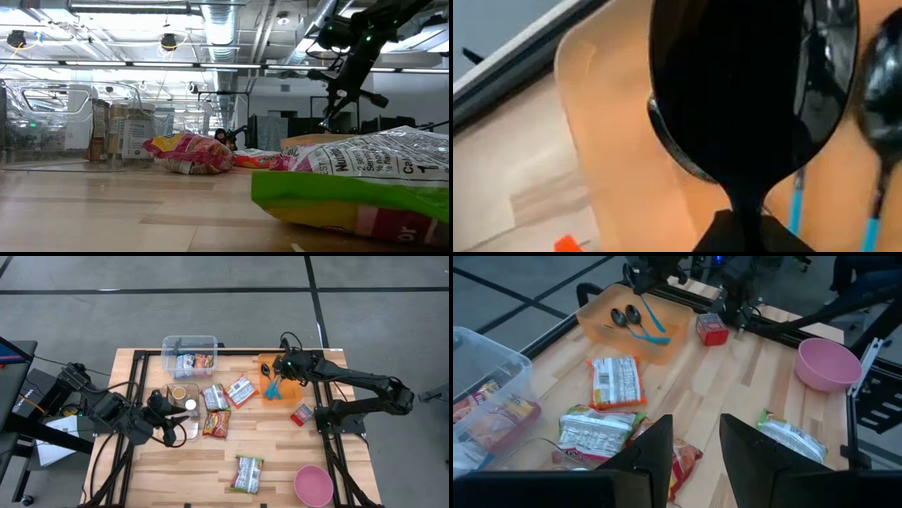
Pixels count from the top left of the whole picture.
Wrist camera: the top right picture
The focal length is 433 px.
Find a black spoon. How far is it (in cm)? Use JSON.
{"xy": [754, 45], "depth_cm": 8.9}
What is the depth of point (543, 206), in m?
0.314
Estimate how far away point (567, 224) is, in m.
0.301
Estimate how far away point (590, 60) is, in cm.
22.7
